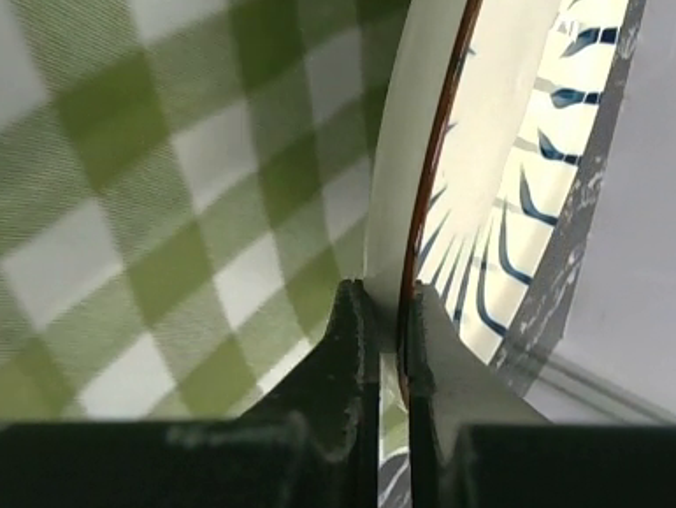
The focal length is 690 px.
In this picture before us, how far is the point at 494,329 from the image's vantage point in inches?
10.20

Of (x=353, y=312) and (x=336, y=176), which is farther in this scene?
(x=336, y=176)

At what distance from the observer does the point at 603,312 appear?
2.335ft

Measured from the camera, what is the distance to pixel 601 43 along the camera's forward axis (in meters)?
0.25

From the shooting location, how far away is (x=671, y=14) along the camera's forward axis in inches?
19.06

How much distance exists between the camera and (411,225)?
0.404ft

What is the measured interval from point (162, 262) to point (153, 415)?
0.05 meters

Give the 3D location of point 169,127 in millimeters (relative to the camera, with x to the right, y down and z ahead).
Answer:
(-39, -30, 163)

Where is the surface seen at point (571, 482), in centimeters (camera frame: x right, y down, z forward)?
(1.1, 1.1, 3.2)

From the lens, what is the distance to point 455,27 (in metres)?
0.11

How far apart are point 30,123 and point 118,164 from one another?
2.4 centimetres

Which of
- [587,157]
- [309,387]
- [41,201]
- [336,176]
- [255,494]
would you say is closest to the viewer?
[255,494]

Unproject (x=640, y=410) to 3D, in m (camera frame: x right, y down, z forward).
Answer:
(0.335, 0.174, 0.744)

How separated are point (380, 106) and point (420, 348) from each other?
14.2 centimetres

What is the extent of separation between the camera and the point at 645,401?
2.447ft

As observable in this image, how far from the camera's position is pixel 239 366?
228 millimetres

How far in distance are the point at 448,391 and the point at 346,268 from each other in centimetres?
17.1

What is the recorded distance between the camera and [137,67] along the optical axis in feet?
0.49

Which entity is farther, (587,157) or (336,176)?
(587,157)

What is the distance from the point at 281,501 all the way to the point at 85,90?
0.407 ft

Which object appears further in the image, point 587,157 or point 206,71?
point 587,157

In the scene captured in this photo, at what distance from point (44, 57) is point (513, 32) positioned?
127 mm

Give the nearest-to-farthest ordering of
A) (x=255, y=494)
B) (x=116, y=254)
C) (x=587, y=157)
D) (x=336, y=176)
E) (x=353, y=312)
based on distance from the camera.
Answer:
(x=255, y=494) → (x=353, y=312) → (x=116, y=254) → (x=336, y=176) → (x=587, y=157)
